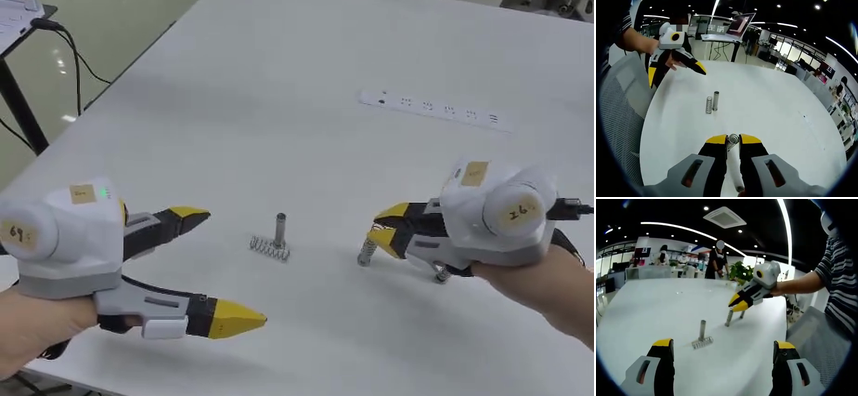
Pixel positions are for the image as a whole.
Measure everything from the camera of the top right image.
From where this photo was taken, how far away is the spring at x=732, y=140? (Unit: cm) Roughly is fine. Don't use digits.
Twelve centimetres.
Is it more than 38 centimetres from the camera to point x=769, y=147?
No.
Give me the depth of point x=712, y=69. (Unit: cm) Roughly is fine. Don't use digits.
Forty-one centimetres.
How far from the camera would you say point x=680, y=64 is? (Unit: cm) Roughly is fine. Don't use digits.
Twenty-four centimetres.
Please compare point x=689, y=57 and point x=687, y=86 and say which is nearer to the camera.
Point x=689, y=57.
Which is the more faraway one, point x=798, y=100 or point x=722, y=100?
Point x=798, y=100.
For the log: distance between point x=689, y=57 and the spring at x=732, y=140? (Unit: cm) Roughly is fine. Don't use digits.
Twenty-four centimetres.
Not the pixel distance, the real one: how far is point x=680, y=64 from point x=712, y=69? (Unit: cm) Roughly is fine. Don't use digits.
Nineteen centimetres.
